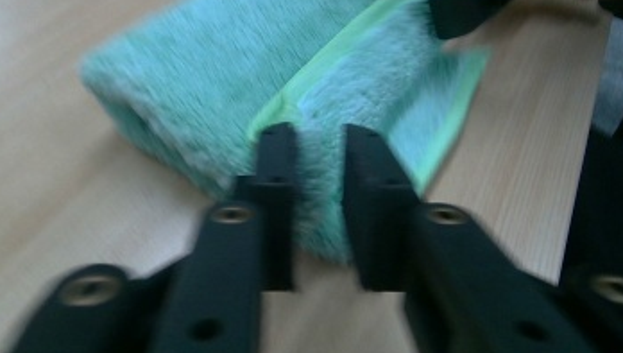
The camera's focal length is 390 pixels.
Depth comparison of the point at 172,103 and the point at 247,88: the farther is the point at 247,88.
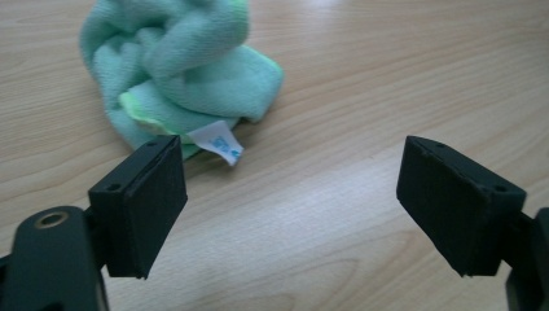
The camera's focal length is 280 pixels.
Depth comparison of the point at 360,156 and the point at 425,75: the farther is the point at 425,75.
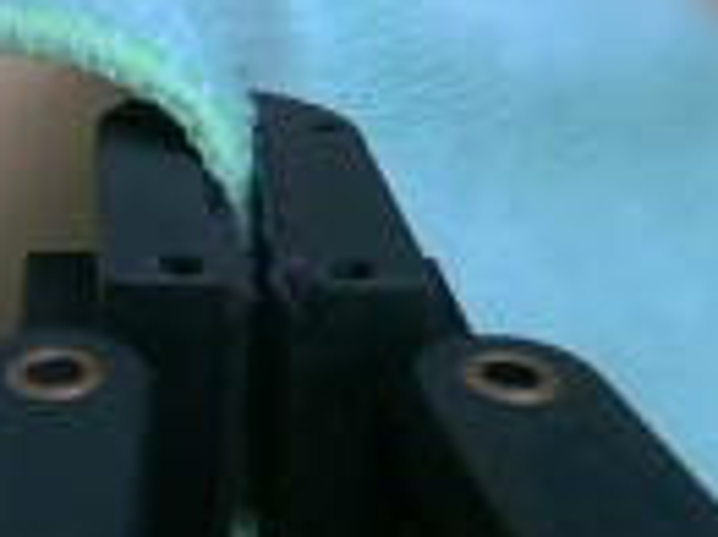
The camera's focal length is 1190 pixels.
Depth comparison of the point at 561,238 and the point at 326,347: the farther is the point at 561,238.
